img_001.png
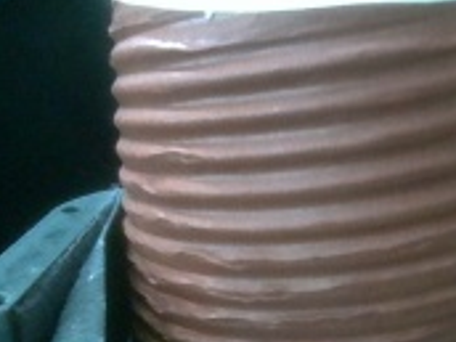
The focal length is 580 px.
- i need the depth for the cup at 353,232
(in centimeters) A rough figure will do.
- 6 cm
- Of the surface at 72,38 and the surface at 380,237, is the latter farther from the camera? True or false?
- False
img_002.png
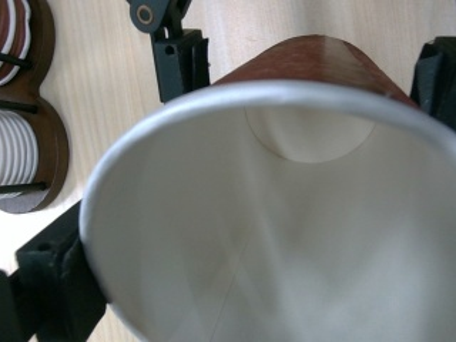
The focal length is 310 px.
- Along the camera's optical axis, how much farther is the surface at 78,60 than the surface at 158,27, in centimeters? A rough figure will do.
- 18 cm
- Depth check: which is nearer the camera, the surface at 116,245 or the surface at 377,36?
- The surface at 116,245
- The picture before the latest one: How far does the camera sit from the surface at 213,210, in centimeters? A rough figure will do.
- 6 cm
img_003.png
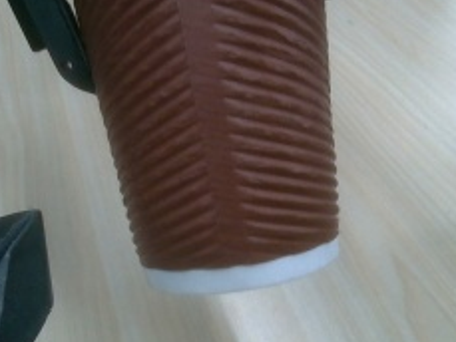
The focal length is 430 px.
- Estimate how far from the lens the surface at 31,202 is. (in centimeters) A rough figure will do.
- 23 cm
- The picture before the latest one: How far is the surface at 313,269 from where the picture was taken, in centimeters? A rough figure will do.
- 11 cm
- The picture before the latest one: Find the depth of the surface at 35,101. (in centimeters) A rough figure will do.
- 26 cm
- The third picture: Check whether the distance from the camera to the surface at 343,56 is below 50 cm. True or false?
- True
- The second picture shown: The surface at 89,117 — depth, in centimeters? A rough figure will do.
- 26 cm
